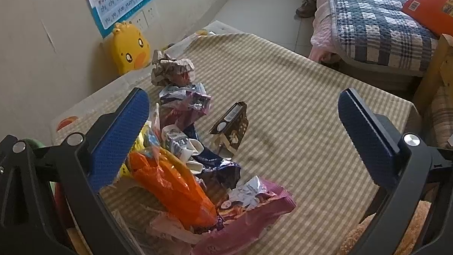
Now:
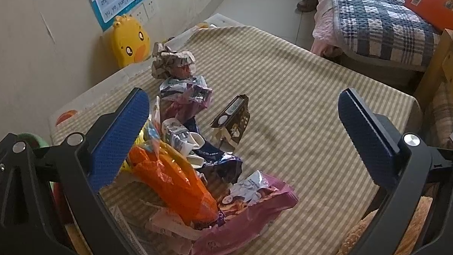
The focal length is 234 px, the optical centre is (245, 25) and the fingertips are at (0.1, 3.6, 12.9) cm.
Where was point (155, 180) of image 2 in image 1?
[155, 185]
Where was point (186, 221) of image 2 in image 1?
[185, 225]
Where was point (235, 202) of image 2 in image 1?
[234, 206]
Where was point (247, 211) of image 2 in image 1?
[246, 215]
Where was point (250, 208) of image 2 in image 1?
[248, 213]
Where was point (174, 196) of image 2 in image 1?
[174, 201]
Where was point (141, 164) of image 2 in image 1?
[142, 169]
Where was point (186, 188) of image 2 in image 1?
[185, 193]
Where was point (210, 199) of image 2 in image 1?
[209, 204]
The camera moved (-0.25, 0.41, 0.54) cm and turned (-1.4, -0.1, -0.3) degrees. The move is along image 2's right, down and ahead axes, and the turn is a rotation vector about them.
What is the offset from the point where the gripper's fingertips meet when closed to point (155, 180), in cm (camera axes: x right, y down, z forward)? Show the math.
In image 1: (155, 185)
Lens distortion: too large to triangulate
Depth by eye ≈ 18.3 cm
Right of the camera ≈ -9.0 cm
Down from the camera ≈ 15.4 cm
From the fingertips = (right, down, depth) − fingertips = (-9.0, 15.4, 18.3) − (0.1, 3.6, 12.9) = (-9.1, 11.8, 5.4) cm
Between the fingers? no
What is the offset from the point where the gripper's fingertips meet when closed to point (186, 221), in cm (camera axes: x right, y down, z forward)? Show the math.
In image 1: (185, 225)
Lens distortion: too large to triangulate
Depth by eye ≈ 17.8 cm
Right of the camera ≈ -6.3 cm
Down from the camera ≈ 20.9 cm
From the fingertips = (right, down, depth) − fingertips = (-6.3, 20.9, 17.8) − (0.1, 3.6, 12.9) = (-6.4, 17.3, 4.9) cm
Between the fingers? no
